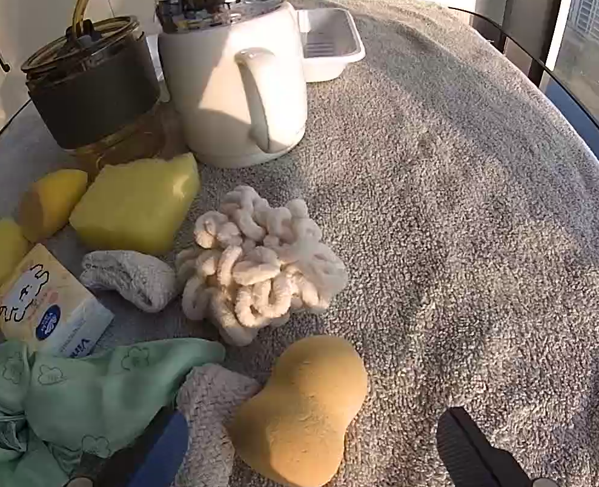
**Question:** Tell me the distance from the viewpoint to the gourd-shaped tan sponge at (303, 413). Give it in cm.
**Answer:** 10.4 centimeters

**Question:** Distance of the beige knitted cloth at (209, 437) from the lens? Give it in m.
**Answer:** 0.115 meters

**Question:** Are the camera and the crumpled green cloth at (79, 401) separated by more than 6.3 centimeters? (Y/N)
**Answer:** Y

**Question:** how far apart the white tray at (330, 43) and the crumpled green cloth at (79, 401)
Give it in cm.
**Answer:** 40.4 centimeters

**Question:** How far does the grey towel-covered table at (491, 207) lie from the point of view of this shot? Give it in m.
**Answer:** 0.200 meters

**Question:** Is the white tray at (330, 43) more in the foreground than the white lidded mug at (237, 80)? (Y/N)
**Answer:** N

